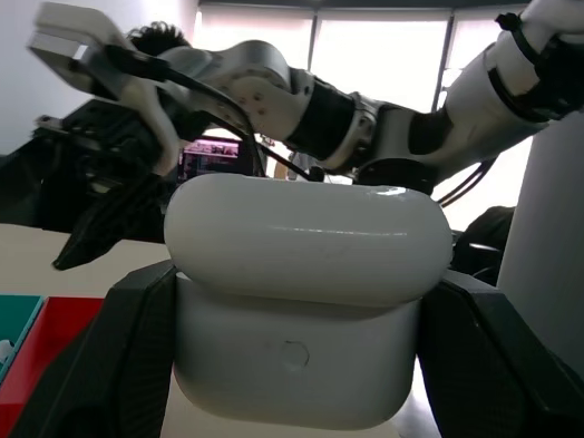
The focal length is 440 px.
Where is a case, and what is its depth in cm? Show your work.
Location: (302, 307)
Edges: (292, 425), (312, 184)
Span in pixels = sqrt((312 - 292)**2 + (425 - 184)**2) = 242 px
Actual span ~ 4.9 cm
Distance from the camera = focal length * actual span / span in pixels = 440 * 4.9 / 242 = 8.9 cm
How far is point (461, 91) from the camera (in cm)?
32.3
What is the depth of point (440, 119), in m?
0.342
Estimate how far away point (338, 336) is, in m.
0.082
